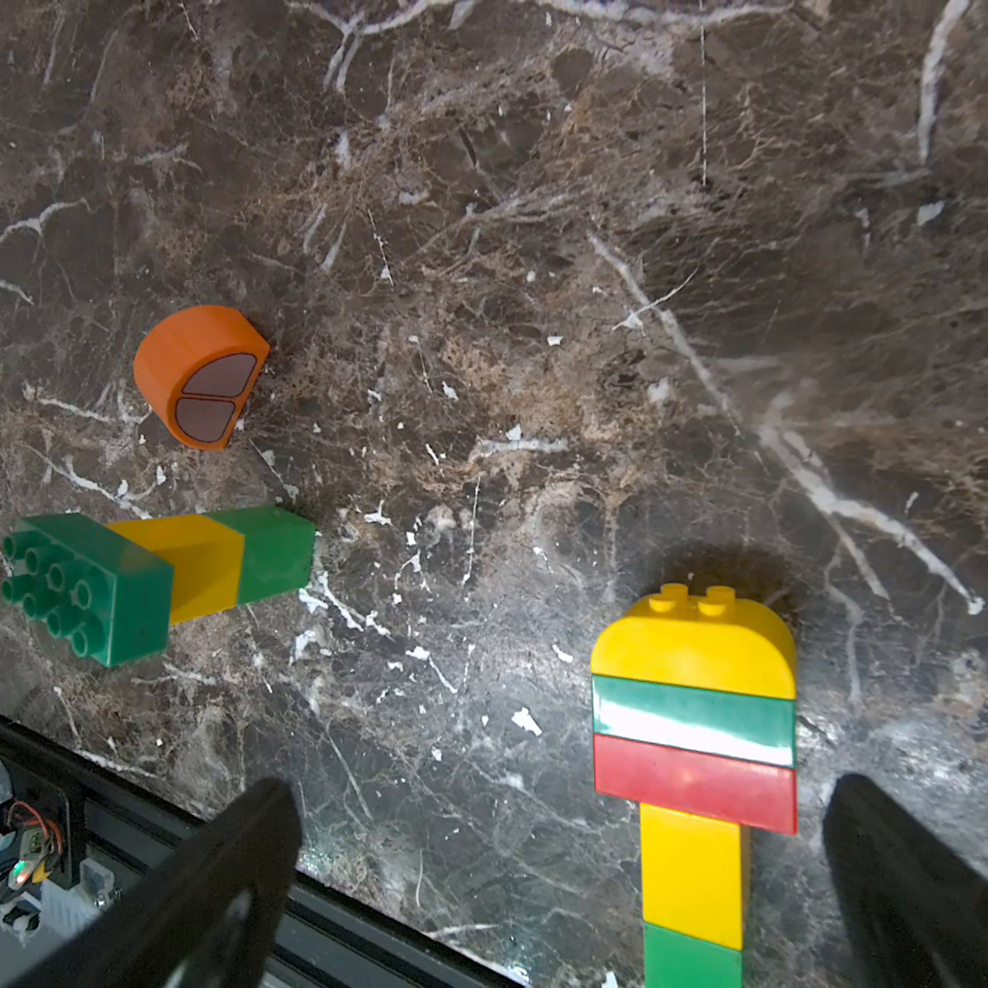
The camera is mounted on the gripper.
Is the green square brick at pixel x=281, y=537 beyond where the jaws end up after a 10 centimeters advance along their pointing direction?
Yes

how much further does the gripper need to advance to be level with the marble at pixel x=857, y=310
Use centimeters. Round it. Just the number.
12

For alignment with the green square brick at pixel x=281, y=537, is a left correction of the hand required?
Yes

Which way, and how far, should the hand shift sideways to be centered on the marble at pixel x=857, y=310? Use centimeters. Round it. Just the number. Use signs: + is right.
9

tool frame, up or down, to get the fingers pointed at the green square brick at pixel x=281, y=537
down

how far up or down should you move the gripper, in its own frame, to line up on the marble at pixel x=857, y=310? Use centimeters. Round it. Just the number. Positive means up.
6

